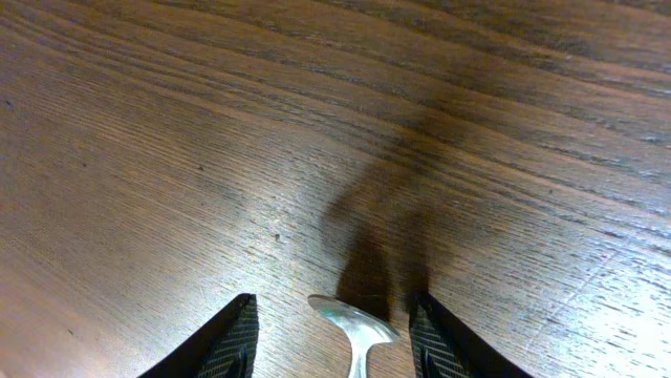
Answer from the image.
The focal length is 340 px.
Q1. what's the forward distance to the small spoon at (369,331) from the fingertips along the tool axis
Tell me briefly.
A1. That'd be 0.6 cm.

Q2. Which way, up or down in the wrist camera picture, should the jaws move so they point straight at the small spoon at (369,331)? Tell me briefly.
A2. Go down to aim at the small spoon at (369,331).

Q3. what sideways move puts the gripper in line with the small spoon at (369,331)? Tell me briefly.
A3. 1.1 cm to the right, more or less.

